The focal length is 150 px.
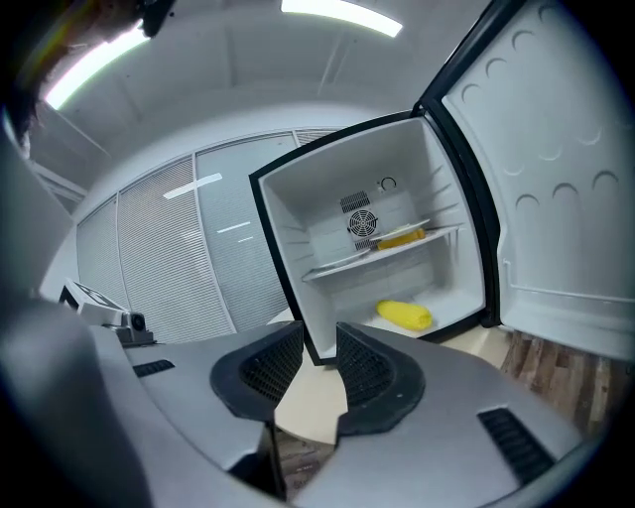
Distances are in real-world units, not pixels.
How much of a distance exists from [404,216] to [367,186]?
146 millimetres

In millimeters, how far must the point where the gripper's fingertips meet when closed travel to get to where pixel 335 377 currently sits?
276

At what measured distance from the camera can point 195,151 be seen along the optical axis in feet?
3.697

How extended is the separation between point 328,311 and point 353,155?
0.405m

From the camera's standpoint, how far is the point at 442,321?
0.233 meters

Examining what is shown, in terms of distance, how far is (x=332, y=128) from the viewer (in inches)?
60.65

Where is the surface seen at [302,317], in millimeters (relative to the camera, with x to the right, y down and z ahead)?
(-34, 136, 288)

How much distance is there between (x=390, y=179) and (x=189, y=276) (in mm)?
1564

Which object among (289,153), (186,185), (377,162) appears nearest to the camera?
(289,153)

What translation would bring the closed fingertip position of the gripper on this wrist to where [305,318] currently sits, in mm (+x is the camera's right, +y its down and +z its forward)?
(-21, 87, 180)

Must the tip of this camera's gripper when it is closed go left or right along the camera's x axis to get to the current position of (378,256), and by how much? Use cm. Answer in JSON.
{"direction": "right", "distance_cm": 12.6}

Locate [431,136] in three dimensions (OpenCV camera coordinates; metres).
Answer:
(0.217, -0.221, 0.208)

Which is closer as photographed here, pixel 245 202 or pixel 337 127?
pixel 245 202

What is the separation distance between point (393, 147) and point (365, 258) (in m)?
0.272

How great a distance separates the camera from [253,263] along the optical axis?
47.70 inches

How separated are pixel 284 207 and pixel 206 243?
1178 mm

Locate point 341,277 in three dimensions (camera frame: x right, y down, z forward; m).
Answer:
(0.074, 0.088, 0.474)

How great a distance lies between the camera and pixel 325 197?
1.510ft

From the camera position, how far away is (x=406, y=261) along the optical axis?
0.420 meters

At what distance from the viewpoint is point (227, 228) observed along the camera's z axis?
1.186m

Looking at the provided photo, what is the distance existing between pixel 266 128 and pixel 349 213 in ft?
5.486

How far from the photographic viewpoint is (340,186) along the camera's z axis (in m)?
0.439

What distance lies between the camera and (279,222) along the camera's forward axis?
31.3 cm

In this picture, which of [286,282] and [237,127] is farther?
[237,127]

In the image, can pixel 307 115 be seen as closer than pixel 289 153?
No

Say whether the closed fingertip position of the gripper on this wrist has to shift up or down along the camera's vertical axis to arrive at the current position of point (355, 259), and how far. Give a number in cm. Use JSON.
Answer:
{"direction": "up", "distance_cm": 3.2}

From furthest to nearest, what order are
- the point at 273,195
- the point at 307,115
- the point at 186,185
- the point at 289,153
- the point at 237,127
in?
the point at 307,115, the point at 237,127, the point at 186,185, the point at 273,195, the point at 289,153
